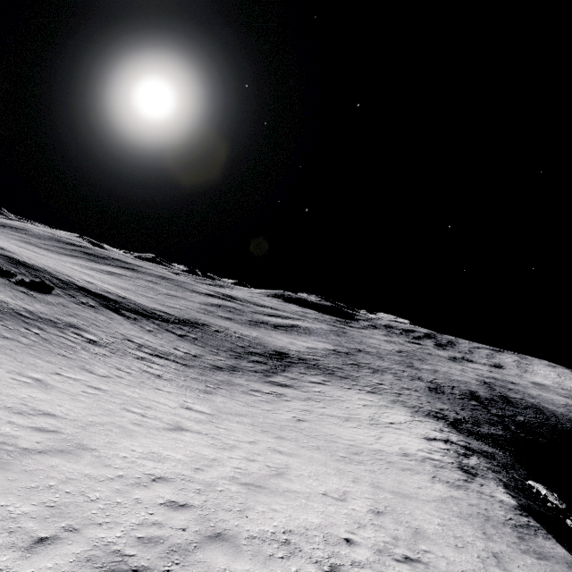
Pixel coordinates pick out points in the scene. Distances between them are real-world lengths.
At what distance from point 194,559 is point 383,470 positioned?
10708 mm

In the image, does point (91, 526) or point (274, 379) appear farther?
point (274, 379)

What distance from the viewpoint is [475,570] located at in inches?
268

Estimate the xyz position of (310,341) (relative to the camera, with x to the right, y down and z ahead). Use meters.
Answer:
(5.22, 11.86, 60.72)

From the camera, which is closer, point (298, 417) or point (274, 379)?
point (298, 417)

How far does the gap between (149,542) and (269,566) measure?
6.74 feet

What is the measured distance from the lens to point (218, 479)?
759cm

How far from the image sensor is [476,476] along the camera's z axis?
15.8 metres

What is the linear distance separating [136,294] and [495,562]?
51.0 meters

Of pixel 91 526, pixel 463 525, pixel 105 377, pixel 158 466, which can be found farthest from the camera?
pixel 105 377

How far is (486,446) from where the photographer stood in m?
26.7

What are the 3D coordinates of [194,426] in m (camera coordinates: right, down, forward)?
(-3.71, 5.70, 11.58)

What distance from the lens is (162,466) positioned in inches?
290

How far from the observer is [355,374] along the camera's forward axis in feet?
131

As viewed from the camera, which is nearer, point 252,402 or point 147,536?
point 147,536

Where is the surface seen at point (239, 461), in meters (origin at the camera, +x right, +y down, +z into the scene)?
(-1.50, 5.71, 9.30)

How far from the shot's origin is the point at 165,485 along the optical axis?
21.2 ft

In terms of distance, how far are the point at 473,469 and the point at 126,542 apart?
1967cm

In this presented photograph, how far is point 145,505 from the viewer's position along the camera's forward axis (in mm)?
5539

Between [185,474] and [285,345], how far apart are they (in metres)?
41.2

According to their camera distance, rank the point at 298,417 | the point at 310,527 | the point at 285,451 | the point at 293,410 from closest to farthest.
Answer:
the point at 310,527, the point at 285,451, the point at 298,417, the point at 293,410

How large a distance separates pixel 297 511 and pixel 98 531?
4525 mm

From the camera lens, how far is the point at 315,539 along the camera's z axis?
617 centimetres
